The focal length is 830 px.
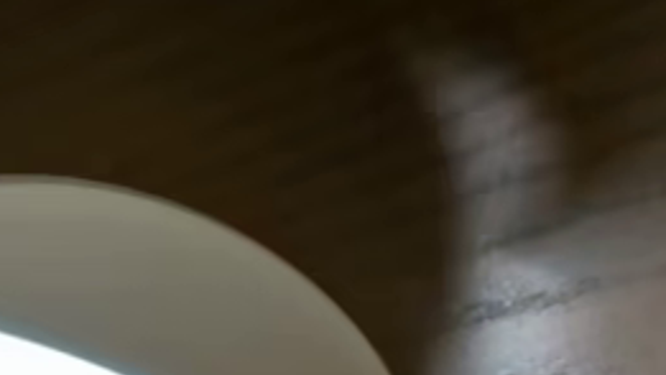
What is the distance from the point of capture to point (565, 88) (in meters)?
0.102

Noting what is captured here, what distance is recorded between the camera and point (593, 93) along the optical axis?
10.1cm

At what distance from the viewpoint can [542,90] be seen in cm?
10.2

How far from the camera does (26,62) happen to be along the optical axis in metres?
0.110

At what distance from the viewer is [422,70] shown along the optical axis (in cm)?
10.3

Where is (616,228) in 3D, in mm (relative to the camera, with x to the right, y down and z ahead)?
(39, 6, 109)

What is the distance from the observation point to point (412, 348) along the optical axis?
0.122 meters

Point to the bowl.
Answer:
[6,348]

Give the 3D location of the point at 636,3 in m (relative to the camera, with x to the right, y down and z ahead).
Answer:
(0.036, -0.022, 0.096)

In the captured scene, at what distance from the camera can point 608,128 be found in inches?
4.06

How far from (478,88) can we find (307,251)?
0.109ft

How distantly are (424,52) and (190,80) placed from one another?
3.0 cm

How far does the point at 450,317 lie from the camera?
0.119 m
